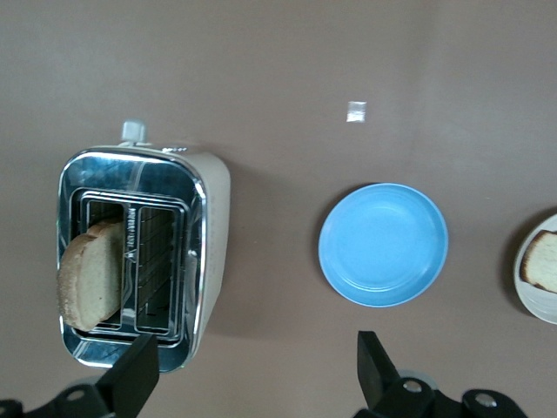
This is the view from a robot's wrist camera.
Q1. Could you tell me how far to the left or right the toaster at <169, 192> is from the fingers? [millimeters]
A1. From here, 100 millimeters to the left.

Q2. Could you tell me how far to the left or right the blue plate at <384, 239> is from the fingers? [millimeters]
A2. From here, 171 millimeters to the right.

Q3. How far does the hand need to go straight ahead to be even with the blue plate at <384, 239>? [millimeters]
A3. Approximately 366 millimeters.

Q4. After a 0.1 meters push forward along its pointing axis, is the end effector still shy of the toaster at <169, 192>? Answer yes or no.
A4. yes

